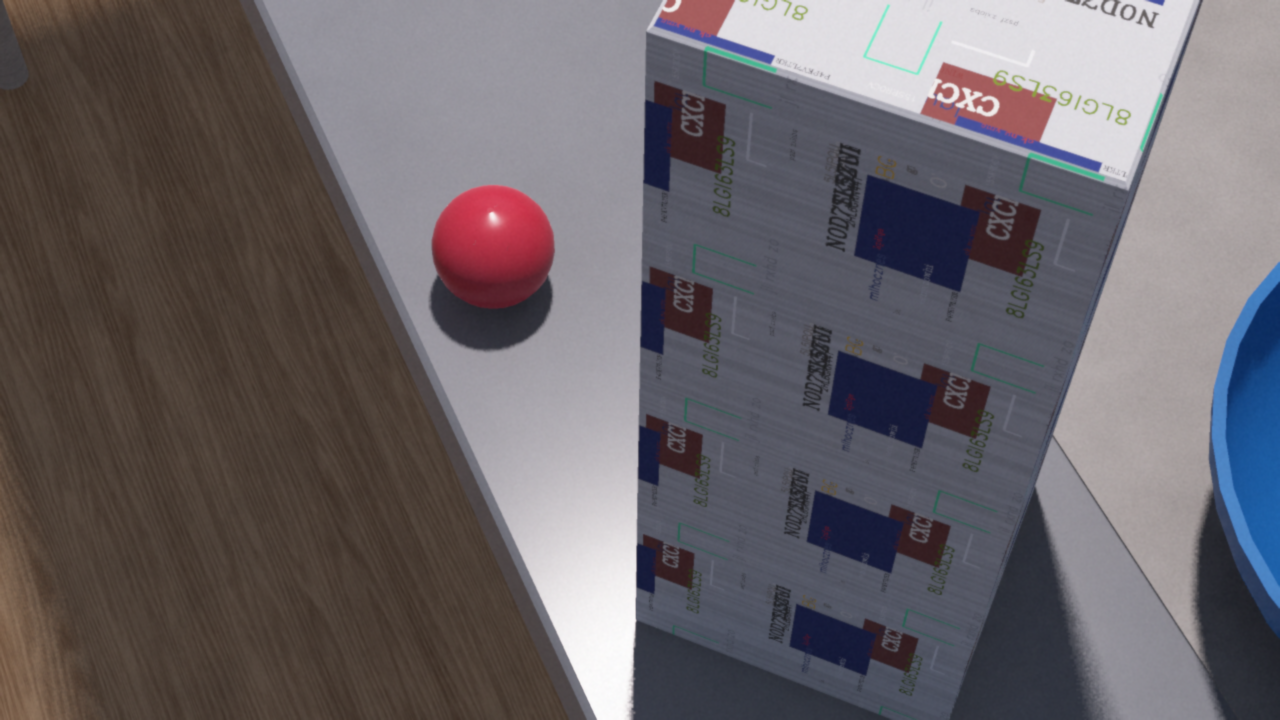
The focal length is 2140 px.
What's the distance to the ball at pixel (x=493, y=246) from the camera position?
52.5 centimeters
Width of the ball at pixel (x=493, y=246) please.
3.0 centimeters
